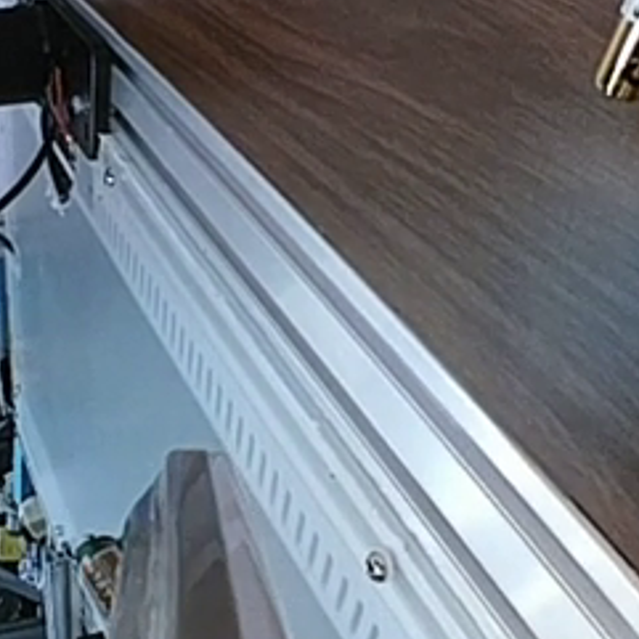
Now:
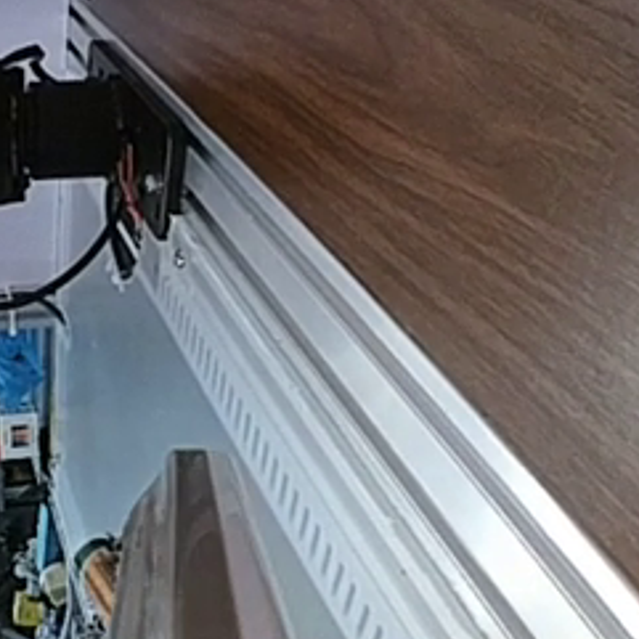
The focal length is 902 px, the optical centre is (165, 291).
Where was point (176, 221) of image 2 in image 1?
[105, 140]
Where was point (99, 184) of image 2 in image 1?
[34, 109]
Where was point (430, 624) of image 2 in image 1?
[361, 527]
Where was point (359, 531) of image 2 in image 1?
[289, 437]
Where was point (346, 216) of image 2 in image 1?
[257, 121]
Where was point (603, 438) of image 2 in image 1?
[509, 328]
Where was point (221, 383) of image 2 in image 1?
[156, 298]
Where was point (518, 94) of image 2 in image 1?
out of view
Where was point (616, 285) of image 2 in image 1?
[511, 169]
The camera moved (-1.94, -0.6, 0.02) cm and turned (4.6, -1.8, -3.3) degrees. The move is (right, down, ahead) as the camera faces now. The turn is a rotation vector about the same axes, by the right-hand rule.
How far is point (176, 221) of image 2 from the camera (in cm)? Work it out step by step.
Same point in image 1: (105, 140)
Lens distortion: small
Without the rotation = (105, 140) rotated by (-4.6, 1.8, 3.3) degrees = (140, 211)
Parallax in x = 140 - 176 = -36 px
Pixels from centre = 140 - 165 = -25 px
Depth = (focal length * move right - pixels from centre * move ahead) / parallax = (902 * (-1.94) - (-25) * 0.02) / (-36) = (-1749.88 - (-0.5)) / (-36) = -1749.38 / (-36) = 48.6 cm
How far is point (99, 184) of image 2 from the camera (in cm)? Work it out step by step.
Same point in image 1: (34, 109)
Lens distortion: small
Without the rotation = (34, 109) rotated by (-4.6, 1.8, 3.3) degrees = (73, 178)
Parallax in x = 73 - 99 = -26 px
Pixels from centre = 73 - 165 = -92 px
Depth = (focal length * move right - pixels from centre * move ahead) / parallax = (902 * (-1.94) - (-92) * 0.02) / (-26) = (-1749.88 - (-1.84)) / (-26) = -1748.04 / (-26) = 67.2 cm
